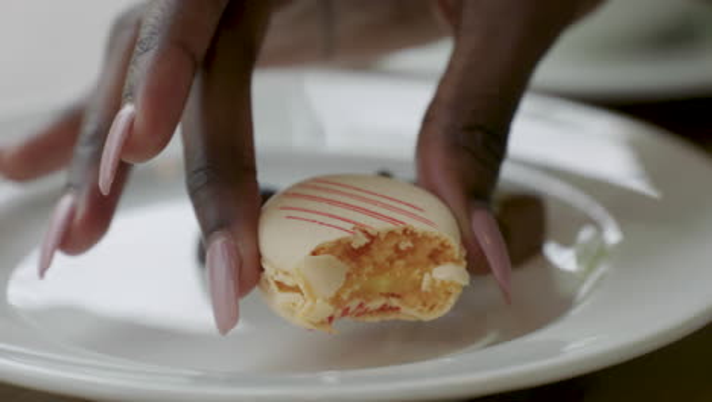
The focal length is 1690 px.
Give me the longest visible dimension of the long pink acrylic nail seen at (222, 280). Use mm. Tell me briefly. It's about 22 mm long.
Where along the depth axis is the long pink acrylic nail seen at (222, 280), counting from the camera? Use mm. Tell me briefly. Looks like 369 mm.
